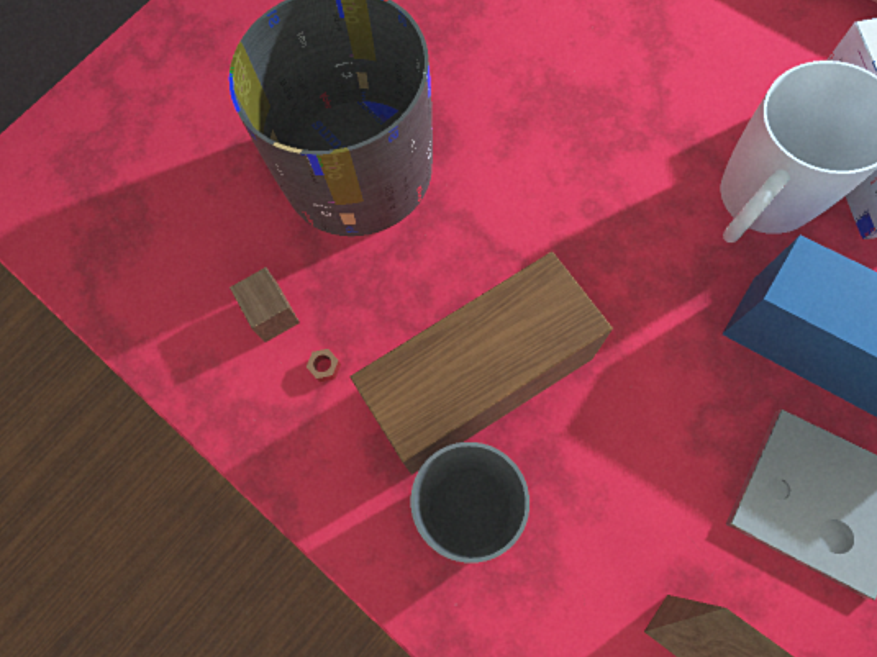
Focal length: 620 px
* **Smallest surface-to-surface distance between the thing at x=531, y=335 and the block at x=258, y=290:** 0.07 m
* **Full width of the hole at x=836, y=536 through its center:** 0.02 m
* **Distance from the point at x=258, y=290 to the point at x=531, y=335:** 0.19 m
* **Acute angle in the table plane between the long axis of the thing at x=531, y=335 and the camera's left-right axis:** 33°
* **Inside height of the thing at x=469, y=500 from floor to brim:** 0.07 m
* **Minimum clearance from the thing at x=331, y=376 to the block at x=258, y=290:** 0.03 m
